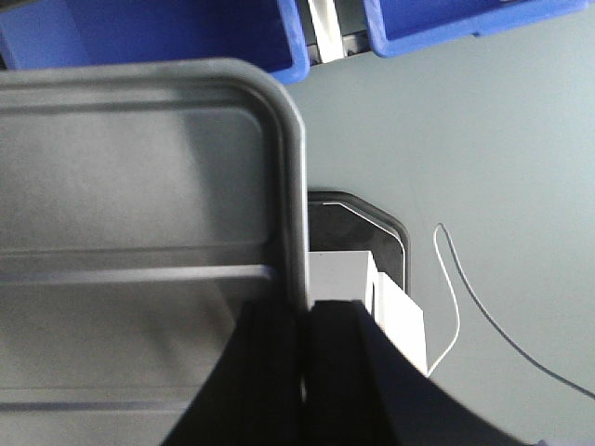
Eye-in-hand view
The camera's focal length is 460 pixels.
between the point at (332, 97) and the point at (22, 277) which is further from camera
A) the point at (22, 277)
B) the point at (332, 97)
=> B
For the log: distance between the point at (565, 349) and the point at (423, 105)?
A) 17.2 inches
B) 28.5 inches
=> B
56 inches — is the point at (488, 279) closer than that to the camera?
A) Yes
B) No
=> A
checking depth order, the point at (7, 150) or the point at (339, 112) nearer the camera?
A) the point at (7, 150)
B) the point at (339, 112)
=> A
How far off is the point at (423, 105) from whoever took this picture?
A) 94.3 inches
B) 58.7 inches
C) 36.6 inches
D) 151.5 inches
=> C
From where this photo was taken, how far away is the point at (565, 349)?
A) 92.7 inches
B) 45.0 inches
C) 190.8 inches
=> B
